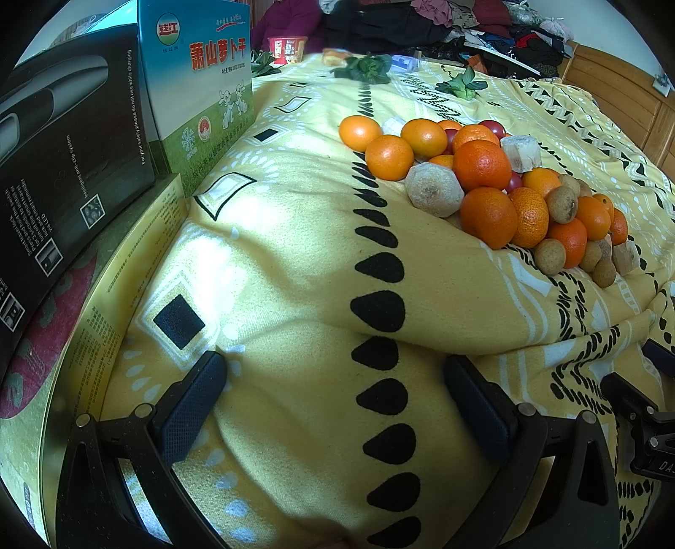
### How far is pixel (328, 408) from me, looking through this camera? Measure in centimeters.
7.9

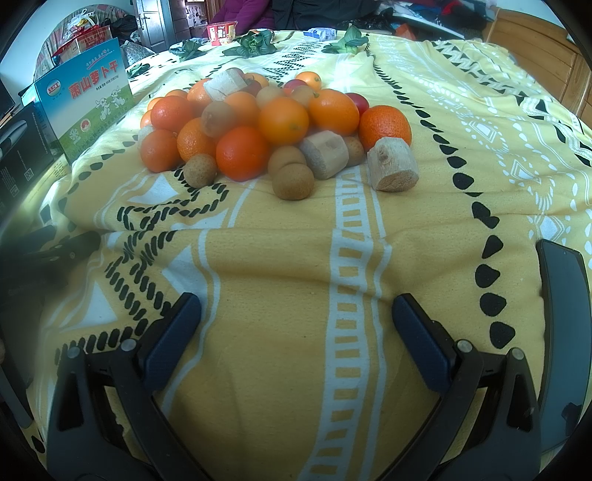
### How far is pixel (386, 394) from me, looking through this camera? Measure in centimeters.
6.9

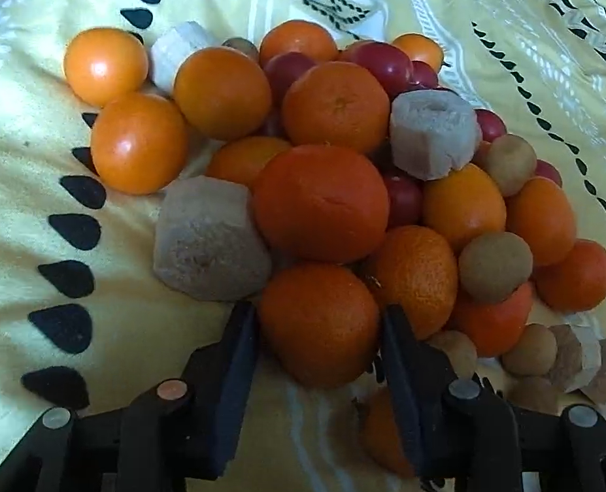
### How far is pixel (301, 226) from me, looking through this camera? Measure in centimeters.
11.2

